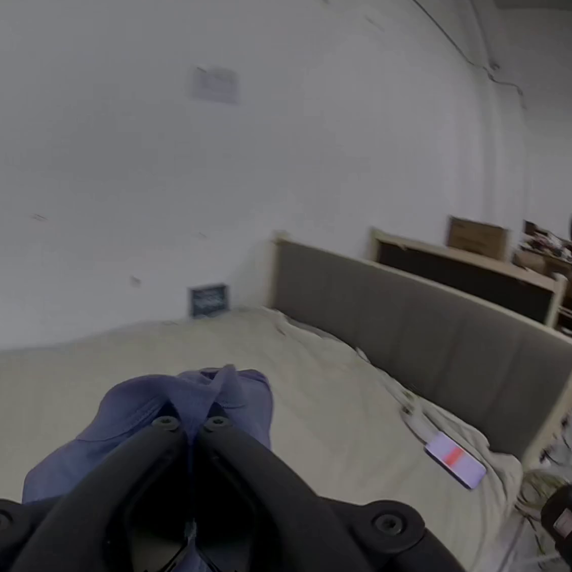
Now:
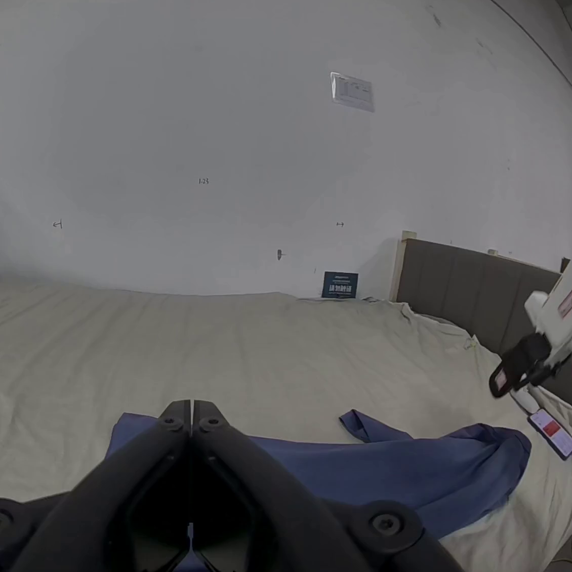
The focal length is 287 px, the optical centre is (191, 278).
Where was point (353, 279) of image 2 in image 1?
[222, 291]
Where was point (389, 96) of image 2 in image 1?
[252, 84]
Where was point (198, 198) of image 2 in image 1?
[34, 239]
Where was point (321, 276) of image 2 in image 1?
[185, 294]
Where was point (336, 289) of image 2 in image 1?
[204, 304]
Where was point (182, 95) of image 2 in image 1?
[3, 117]
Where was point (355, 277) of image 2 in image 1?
[223, 288]
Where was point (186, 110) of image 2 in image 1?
[8, 135]
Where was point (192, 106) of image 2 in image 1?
[15, 128]
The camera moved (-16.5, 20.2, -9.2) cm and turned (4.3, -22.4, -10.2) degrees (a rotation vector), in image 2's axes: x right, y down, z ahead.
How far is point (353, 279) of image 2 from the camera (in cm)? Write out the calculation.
In image 1: (222, 291)
Lens distortion: too large to triangulate
Estimated depth ≈ 118.4 cm
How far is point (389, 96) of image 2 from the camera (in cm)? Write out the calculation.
In image 1: (252, 84)
Lens distortion: too large to triangulate
Estimated depth ≈ 98.1 cm
